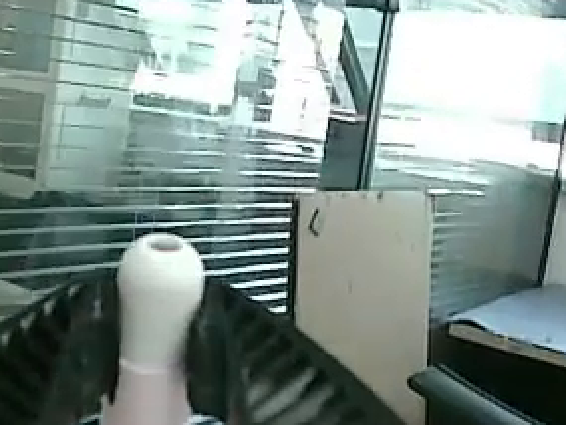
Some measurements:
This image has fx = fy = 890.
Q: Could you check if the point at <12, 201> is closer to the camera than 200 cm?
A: Yes
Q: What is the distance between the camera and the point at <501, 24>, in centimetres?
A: Estimated at 182.8 cm.
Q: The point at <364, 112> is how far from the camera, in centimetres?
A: It's roughly 145.8 cm from the lens.
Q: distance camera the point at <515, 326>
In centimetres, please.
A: The camera is 183.6 cm from the point at <515, 326>.
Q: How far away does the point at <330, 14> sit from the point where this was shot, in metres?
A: Maybe 1.330 m.
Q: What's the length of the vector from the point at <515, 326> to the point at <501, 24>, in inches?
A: Best guess: 23.5 in.
